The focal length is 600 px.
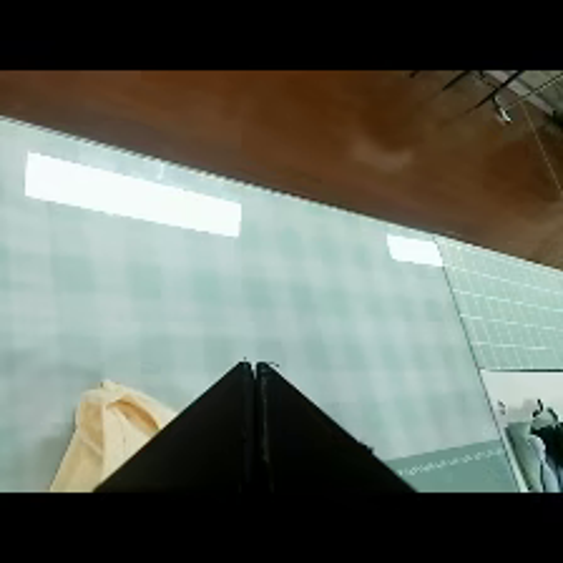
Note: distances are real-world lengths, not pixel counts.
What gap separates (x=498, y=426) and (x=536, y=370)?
24.0cm

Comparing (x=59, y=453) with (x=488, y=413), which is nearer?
(x=59, y=453)

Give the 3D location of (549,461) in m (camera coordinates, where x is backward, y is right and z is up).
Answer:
(-0.959, 0.456, -0.271)

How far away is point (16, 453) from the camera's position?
453 mm

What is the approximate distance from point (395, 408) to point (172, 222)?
15.12 inches

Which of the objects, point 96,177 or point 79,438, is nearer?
point 79,438

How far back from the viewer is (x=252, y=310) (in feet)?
2.261

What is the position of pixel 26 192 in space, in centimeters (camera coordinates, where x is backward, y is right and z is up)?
(-55.0, -21.5, 9.0)

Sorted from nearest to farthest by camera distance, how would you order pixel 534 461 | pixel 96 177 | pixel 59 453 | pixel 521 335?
pixel 59 453 → pixel 96 177 → pixel 534 461 → pixel 521 335

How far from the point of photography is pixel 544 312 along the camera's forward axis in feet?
4.225

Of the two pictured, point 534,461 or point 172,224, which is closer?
point 172,224

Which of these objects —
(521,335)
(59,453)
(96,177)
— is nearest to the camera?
(59,453)

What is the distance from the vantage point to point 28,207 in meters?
0.545

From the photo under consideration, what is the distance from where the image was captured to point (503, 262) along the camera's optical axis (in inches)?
49.32

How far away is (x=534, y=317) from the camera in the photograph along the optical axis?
1.240m

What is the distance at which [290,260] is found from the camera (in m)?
0.774

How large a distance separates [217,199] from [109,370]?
274mm

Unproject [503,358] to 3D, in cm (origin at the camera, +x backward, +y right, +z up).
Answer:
(-107.5, 43.0, -11.9)

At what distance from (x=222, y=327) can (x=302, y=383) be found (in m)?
0.122

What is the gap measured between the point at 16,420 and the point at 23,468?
37mm

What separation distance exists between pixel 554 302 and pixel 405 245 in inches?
22.09

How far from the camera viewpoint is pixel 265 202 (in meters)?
0.785

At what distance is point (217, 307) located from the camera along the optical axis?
2.146ft
